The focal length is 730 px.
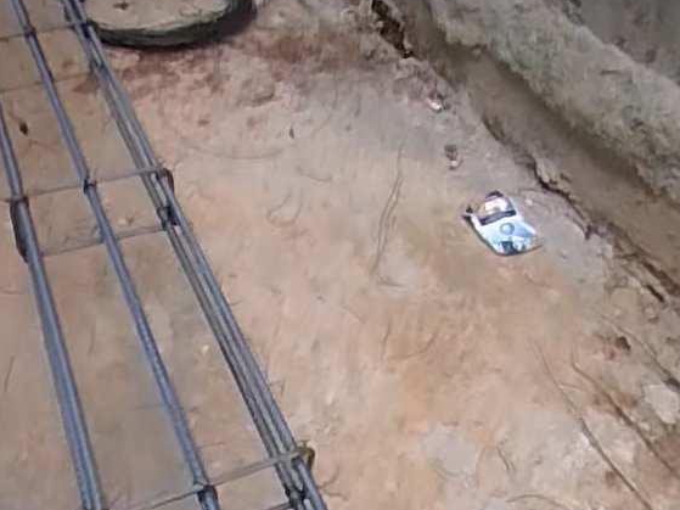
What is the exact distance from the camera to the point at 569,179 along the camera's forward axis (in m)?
0.914

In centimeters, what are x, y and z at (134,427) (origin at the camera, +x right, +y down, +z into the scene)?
(-18.5, 15.4, 65.5)

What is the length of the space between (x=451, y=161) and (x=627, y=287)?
0.931 feet

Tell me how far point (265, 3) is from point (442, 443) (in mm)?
975

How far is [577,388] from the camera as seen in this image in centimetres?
74.0

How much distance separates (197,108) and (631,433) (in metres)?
0.708

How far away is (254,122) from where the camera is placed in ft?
3.439

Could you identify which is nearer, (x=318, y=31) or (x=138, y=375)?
(x=138, y=375)

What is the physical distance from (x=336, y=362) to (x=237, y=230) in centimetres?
22.0

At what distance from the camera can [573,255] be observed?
87.9 cm

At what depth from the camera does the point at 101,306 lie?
2.492ft

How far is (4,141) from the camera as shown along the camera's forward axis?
27.18 inches

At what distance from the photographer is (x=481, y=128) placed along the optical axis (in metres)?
1.038

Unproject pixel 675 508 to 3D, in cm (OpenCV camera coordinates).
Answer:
(28.1, 21.2, 65.2)

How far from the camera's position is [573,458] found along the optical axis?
2.213 ft

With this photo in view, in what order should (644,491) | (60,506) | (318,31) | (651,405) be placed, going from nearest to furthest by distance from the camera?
(60,506) → (644,491) → (651,405) → (318,31)

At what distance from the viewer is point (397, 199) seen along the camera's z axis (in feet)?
3.039

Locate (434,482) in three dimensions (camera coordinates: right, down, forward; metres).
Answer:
(0.080, 0.193, 0.645)

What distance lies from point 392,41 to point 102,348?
2.401 feet

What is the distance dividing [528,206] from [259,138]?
372mm

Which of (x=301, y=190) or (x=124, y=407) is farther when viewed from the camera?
(x=301, y=190)

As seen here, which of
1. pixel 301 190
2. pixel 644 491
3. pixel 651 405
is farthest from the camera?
pixel 301 190

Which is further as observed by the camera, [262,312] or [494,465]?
[262,312]
